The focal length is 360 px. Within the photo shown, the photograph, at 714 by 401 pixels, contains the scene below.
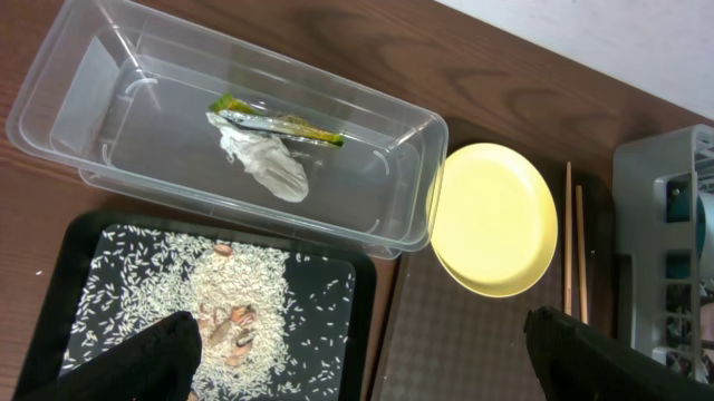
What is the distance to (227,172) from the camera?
36.8 centimetres

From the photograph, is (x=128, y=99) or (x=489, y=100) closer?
(x=128, y=99)

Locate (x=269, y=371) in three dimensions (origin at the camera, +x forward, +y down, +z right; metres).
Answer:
(0.351, 0.166, -0.088)

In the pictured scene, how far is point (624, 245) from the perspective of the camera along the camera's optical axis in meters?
0.49

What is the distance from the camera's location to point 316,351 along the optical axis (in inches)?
14.46

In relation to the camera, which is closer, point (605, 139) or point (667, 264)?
point (667, 264)

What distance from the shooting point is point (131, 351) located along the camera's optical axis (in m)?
0.07

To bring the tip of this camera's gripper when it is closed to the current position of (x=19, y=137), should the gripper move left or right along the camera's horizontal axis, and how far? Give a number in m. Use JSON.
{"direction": "left", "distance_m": 0.223}

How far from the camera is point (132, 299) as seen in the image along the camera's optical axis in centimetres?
32.6

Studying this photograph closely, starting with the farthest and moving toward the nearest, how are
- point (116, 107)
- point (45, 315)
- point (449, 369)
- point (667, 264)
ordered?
point (667, 264), point (449, 369), point (116, 107), point (45, 315)

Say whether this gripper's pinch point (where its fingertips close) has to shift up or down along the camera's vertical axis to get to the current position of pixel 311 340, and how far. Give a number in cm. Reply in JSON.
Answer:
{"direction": "down", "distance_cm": 10.8}

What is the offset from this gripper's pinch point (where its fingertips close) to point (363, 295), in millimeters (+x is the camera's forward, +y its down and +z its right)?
(295, 68, 5)

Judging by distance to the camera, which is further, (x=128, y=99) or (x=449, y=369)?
(x=449, y=369)

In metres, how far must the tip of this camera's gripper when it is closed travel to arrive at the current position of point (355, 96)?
0.28

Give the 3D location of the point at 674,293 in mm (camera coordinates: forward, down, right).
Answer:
(426, 110, 374)

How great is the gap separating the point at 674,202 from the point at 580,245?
0.12 meters

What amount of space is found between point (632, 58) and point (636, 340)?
39.4 cm

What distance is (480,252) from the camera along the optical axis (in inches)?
17.37

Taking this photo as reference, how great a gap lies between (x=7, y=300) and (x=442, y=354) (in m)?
0.41

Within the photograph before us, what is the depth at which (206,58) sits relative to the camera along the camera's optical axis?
35.2 centimetres

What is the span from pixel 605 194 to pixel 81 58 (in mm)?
624

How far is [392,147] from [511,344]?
27.7 cm

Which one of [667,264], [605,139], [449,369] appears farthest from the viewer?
[605,139]

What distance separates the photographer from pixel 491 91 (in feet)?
1.61

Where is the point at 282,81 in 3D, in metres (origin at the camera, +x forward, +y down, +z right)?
(0.359, -0.118, -0.076)

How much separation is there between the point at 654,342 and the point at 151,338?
0.55 m

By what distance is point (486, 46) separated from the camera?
503 mm
